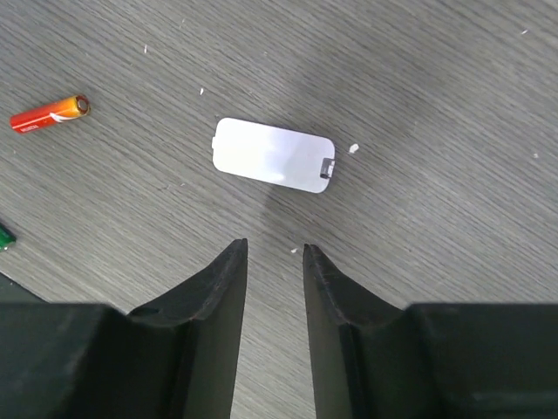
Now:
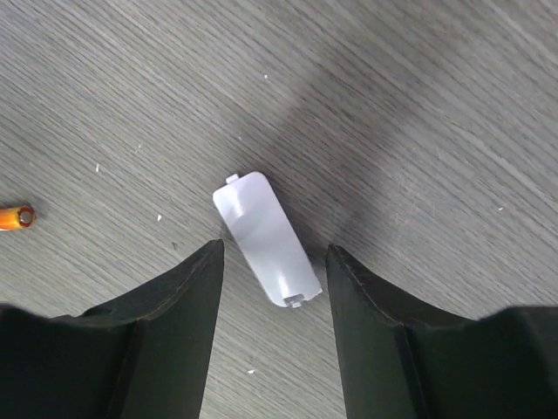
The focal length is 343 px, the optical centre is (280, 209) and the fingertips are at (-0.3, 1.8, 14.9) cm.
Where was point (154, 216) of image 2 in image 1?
[197, 90]
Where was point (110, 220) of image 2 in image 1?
[157, 101]
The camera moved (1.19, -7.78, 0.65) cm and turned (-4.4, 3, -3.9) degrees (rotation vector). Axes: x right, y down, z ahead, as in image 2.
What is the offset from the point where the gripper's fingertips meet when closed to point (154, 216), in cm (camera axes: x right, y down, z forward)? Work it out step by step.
Match in image 1: (197, 90)
Lens distortion: small
Corrected for the turn = (197, 90) rotated by (4.4, -3, 3.9) degrees = (184, 51)
Disparity in y = 51 - 216 = -165 px
Pixels from centre = 51 - 209 = -158 px
Depth = (focal length × move down - pixels from centre × move ahead) / disparity = (343 × (-7.78) - (-158) × 0.65) / (-165) = (-2668.54 - (-102.7)) / (-165) = -2565.84 / (-165) = 15.6 cm
Right of the camera = (x - centre x) × depth / focal length = (154 - 280) × 15.6 / 343 = -5.7 cm
Down from the camera = (y - centre y) × depth / focal length = (216 - 209) × 15.6 / 343 = 0.3 cm
Offset = (right, down, depth) - fingertips = (-5.7, 0.3, 15.6) - (-0.3, 1.8, 14.9) = (-5.4, -1.5, 0.7) cm
If I closed now, would that point be between the fingertips? no
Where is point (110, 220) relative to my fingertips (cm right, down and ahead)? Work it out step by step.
Match in image 1: (157, 101)
Lens distortion: small
Corrected for the turn = (157, 101) rotated by (4.4, -3, 3.9) degrees = (141, 59)
Disparity in y = 59 - 220 = -161 px
Pixels from centre = 59 - 209 = -150 px
Depth = (focal length × move down - pixels from centre × move ahead) / disparity = (343 × (-7.78) - (-150) × 0.65) / (-161) = (-2668.54 - (-97.5)) / (-161) = -2571.04 / (-161) = 16.0 cm
Right of the camera = (x - centre x) × depth / focal length = (110 - 280) × 16.0 / 343 = -7.9 cm
Down from the camera = (y - centre y) × depth / focal length = (220 - 209) × 16.0 / 343 = 0.5 cm
Offset = (right, down, depth) - fingertips = (-7.9, 0.5, 16.0) - (-0.3, 1.8, 14.9) = (-7.6, -1.3, 1.1) cm
If I closed now, would that point be between the fingertips? no
